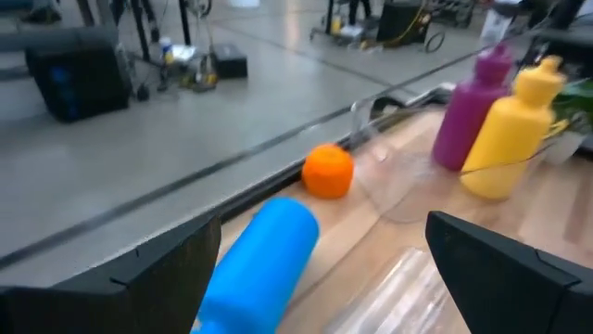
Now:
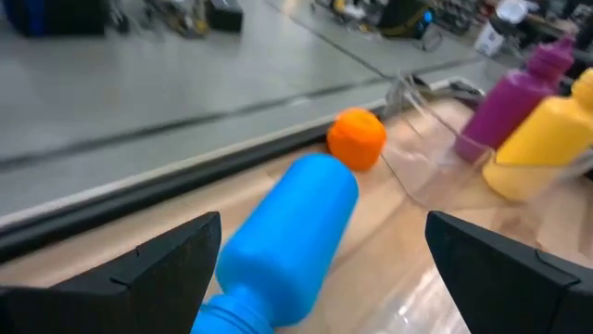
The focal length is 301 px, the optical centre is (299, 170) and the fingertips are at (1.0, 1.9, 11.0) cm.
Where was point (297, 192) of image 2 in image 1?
[258, 236]
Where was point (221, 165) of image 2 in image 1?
[218, 213]
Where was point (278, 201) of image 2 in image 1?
[244, 248]
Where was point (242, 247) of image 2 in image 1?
[212, 290]
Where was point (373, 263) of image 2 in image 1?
[345, 284]
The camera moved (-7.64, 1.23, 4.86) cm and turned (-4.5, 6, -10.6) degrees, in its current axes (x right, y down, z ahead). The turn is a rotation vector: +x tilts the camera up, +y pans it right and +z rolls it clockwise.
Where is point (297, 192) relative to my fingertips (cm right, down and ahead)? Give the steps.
Same point in image 1: (258, 236)
Lens distortion: small
Without the rotation = (258, 236) rotated by (4.5, -6, 10.6) degrees = (217, 201)
Shift in x = 217 - 297 = -80 px
Pixels from centre = 217 - 299 = -82 px
Depth = (focal length * move right - pixels from centre * move ahead) / shift = (301 * (-7.64) - (-82) * 4.86) / (-80) = (-2299.64 - (-398.52)) / (-80) = -1901.12 / (-80) = 23.8 cm
Right of the camera = (x - centre x) * depth / focal length = (297 - 299) * 23.8 / 301 = -0.2 cm
Down from the camera = (y - centre y) * depth / focal length = (192 - 170) * 23.8 / 301 = 1.7 cm
Offset = (right, down, depth) - fingertips = (-0.2, 1.7, 23.8) - (1.0, 1.9, 11.0) = (-1.2, -0.2, 12.8) cm
If I closed now, would that point be between the fingertips? no
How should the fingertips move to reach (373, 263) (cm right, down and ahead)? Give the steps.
Same point in image 1: (345, 284)
Lens distortion: small
Without the rotation = (345, 284) rotated by (4.5, -6, 10.6) degrees = (294, 261)
Shift in x = 294 - 373 = -79 px
Pixels from centre = 294 - 299 = -5 px
Depth = (focal length * move right - pixels from centre * move ahead) / shift = (301 * (-7.64) - (-5) * 4.86) / (-79) = (-2299.64 - (-24.3)) / (-79) = -2275.34 / (-79) = 28.8 cm
Right of the camera = (x - centre x) * depth / focal length = (373 - 299) * 28.8 / 301 = 7.1 cm
Down from the camera = (y - centre y) * depth / focal length = (263 - 170) * 28.8 / 301 = 8.9 cm
Offset = (right, down, depth) - fingertips = (7.1, 8.9, 28.8) - (1.0, 1.9, 11.0) = (6.1, 7.0, 17.8) cm
If I closed now, would that point be between the fingertips? no
